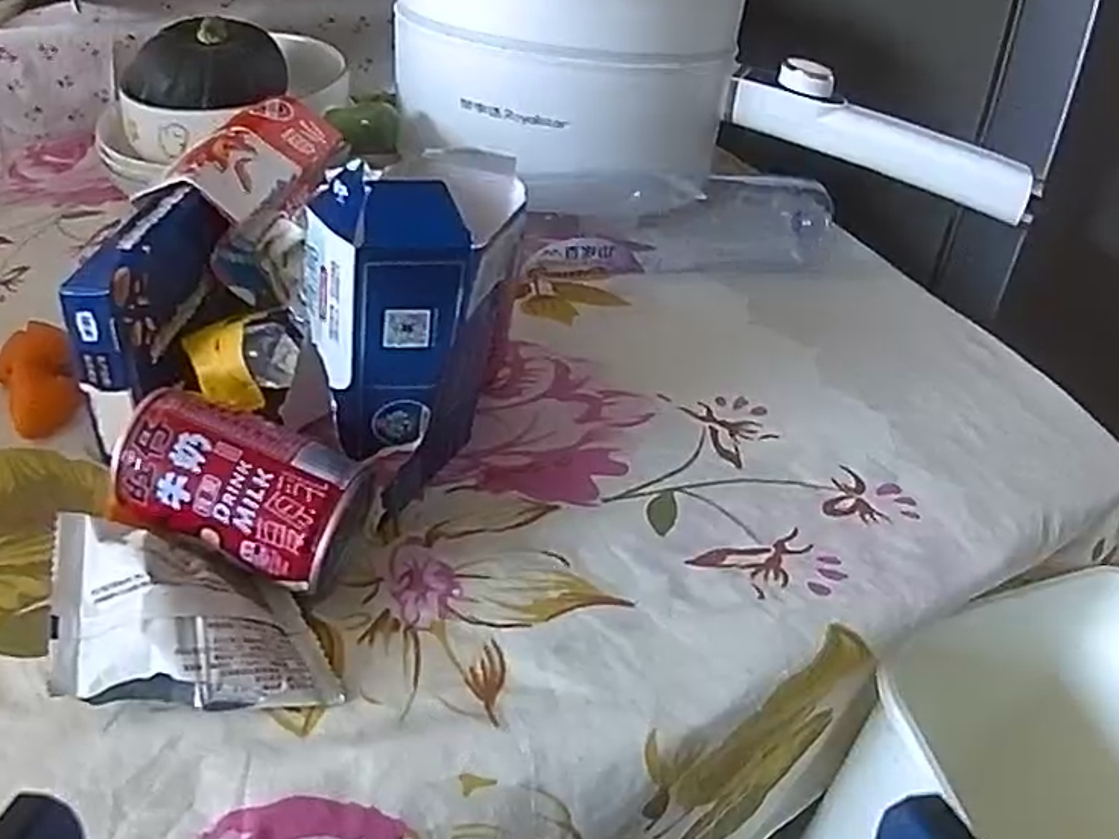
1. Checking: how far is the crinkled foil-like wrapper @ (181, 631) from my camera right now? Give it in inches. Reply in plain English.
The range from the camera to the crinkled foil-like wrapper @ (181, 631) is 11.5 in.
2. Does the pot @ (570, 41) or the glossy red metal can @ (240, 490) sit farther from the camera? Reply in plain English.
Checking the pot @ (570, 41) against the glossy red metal can @ (240, 490), the farther from the camera turns out to be the pot.
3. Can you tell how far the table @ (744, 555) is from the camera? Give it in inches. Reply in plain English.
Looking through the camera, the table @ (744, 555) is about 14.3 in away.
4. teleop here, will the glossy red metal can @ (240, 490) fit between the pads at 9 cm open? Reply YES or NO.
YES
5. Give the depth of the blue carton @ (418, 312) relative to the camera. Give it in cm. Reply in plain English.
The distance from the camera to the blue carton @ (418, 312) is 30.7 cm.
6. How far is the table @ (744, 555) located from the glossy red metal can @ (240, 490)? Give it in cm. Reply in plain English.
The distance of the table @ (744, 555) from the glossy red metal can @ (240, 490) is about 19.5 cm.
